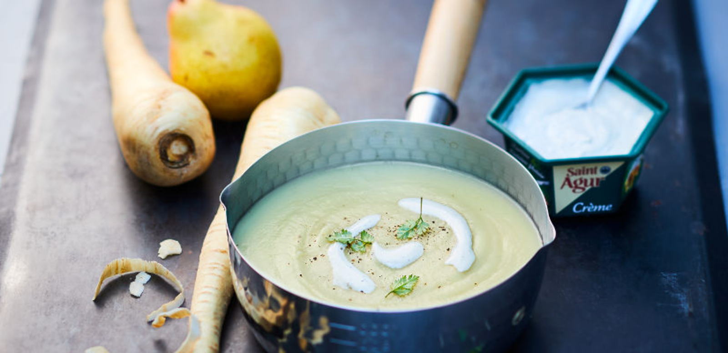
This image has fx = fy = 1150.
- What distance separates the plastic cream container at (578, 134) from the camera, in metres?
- 0.649 m
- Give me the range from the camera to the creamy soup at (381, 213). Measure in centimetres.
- 60.5 cm
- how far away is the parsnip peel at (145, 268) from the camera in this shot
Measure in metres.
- 0.625 m
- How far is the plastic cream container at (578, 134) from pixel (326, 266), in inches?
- 6.9 in
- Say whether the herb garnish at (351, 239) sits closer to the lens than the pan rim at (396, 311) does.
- no
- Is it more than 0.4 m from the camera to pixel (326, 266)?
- yes
